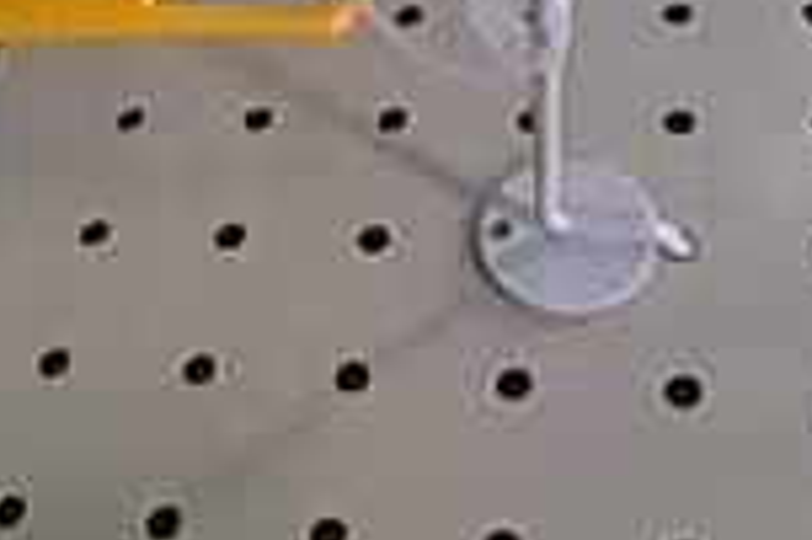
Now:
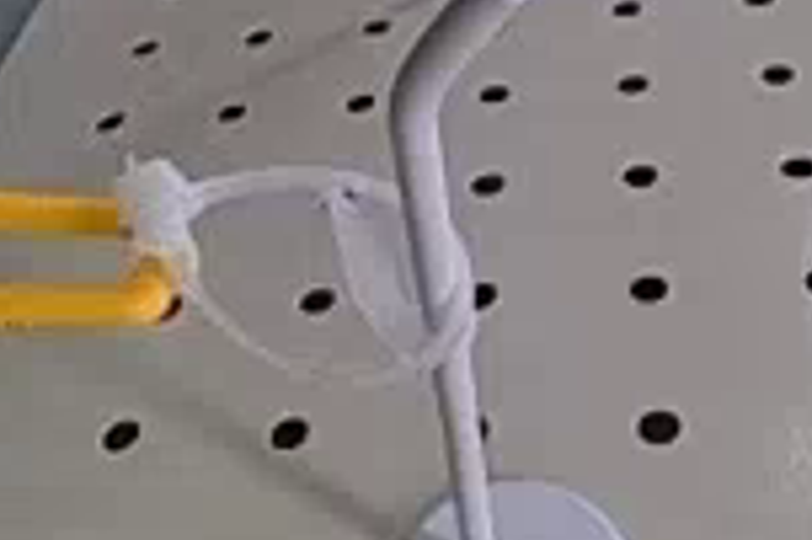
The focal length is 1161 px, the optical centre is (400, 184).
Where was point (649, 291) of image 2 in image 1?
[677, 15]
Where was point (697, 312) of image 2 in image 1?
[715, 34]
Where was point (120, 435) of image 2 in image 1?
[256, 119]
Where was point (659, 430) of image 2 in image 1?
[679, 124]
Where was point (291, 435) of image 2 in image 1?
[393, 120]
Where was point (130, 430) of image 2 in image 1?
[265, 115]
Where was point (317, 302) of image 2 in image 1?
[410, 15]
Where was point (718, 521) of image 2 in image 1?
[719, 190]
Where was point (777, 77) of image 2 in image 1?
out of view
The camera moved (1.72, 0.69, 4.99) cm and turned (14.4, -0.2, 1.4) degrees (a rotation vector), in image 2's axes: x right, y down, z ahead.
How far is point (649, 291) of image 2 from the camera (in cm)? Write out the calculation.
Match in image 1: (677, 15)
Lens distortion: small
Without the rotation = (677, 15) rotated by (-14.4, 0.2, -1.4) degrees = (679, 302)
Shift in x = 679 - 649 = 30 px
Pixels from centre = 679 - 400 = 279 px
Depth = (focal length × move right - pixels from centre × move ahead) / shift = (1161 × 1.72 - 279 × 4.99) / 30 = (1996.92 - 1392.21) / 30 = 604.71 / 30 = 20.2 cm
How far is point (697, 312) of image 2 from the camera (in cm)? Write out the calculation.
Match in image 1: (715, 34)
Lens distortion: small
Without the rotation = (715, 34) rotated by (-14.4, 0.2, -1.4) degrees = (719, 320)
Shift in x = 719 - 697 = 22 px
Pixels from centre = 719 - 400 = 319 px
Depth = (focal length × move right - pixels from centre × move ahead) / shift = (1161 × 1.72 - 319 × 4.99) / 22 = (1996.92 - 1591.81) / 22 = 405.11 / 22 = 18.4 cm
